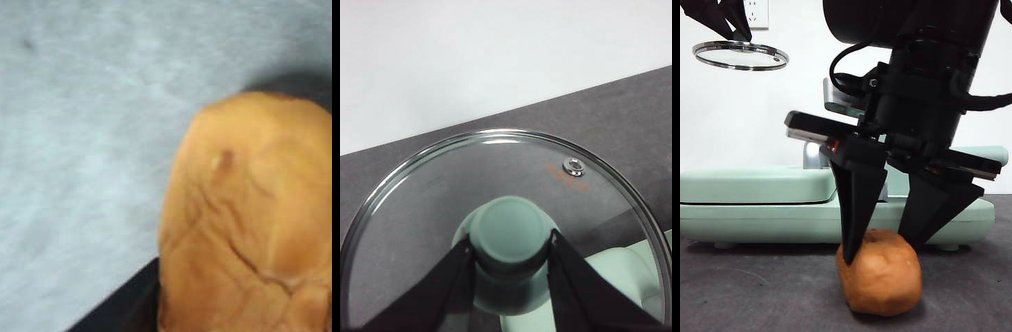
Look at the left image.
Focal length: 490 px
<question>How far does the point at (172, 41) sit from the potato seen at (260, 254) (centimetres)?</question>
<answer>~7.6cm.</answer>
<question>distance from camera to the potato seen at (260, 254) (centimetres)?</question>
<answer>~9.8cm.</answer>
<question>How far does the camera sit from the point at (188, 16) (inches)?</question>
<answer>~5.7in.</answer>
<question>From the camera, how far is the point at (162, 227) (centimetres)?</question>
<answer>~10.9cm.</answer>
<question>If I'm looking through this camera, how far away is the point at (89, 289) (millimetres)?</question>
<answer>~170mm.</answer>
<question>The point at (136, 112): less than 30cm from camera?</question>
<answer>Yes.</answer>
